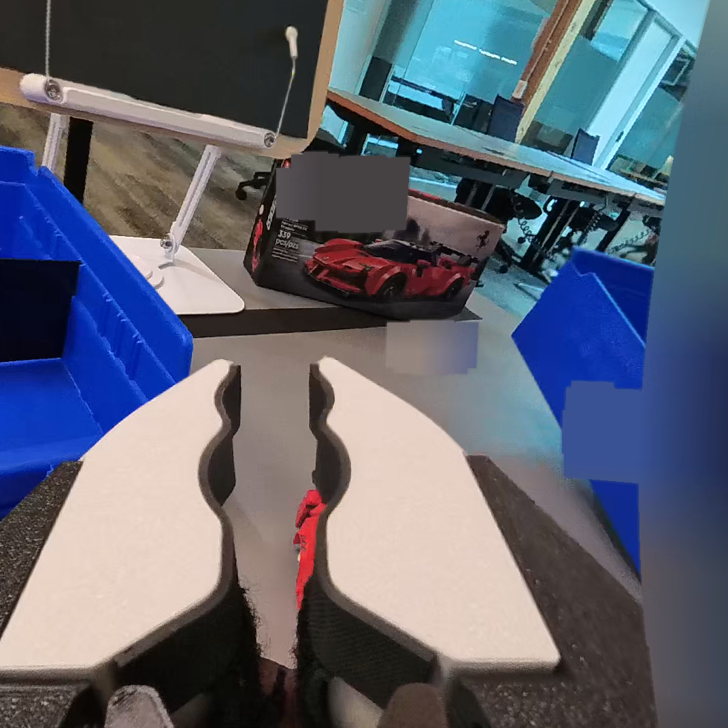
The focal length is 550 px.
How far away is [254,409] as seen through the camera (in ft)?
1.384

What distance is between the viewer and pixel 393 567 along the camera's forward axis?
7.5cm

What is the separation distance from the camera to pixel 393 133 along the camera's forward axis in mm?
2481

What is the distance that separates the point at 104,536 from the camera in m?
0.073

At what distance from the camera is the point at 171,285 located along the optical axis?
0.533 metres

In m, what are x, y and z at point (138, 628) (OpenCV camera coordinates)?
(-0.028, 0.033, 0.061)

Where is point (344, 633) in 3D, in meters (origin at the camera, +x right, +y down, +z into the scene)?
(-0.004, 0.035, 0.069)

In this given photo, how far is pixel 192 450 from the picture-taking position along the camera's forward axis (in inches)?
3.63

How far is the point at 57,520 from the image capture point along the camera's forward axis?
0.075 metres

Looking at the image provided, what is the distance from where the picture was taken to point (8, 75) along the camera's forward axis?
1.138 feet

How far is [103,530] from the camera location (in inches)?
2.92
